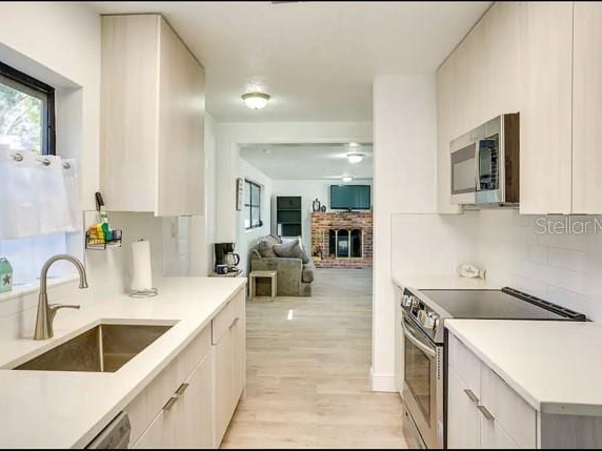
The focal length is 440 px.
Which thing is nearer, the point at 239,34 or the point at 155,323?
the point at 239,34

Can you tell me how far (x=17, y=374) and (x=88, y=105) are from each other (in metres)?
1.20

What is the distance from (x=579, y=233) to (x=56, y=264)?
7.11 feet

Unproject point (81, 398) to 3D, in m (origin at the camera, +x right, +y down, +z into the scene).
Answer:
(-0.50, 0.40, 0.99)

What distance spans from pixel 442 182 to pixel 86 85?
2051 millimetres

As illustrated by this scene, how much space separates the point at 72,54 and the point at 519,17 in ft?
5.66

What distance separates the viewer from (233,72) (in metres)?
2.74

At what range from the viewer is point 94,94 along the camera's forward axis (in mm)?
1931

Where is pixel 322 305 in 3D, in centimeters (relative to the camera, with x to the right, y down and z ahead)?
(29, 107, 582)

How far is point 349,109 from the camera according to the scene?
3814mm

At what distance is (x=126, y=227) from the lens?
2.34 metres

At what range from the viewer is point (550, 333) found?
1550mm

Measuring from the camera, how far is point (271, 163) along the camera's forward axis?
7528mm

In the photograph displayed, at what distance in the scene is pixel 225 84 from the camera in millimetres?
3063

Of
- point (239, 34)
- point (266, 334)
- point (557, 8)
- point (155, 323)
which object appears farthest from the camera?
point (266, 334)

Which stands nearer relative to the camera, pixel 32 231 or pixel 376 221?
pixel 32 231

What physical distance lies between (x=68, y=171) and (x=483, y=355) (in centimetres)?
170

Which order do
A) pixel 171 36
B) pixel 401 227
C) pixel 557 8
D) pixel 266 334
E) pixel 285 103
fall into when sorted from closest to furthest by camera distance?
1. pixel 557 8
2. pixel 171 36
3. pixel 401 227
4. pixel 285 103
5. pixel 266 334

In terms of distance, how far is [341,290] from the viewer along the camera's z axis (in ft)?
22.7

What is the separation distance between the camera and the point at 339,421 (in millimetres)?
718

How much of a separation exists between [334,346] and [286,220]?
7179mm

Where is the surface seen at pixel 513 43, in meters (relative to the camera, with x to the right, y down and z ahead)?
(0.69, -0.59, 1.43)

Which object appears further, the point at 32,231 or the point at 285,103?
the point at 285,103
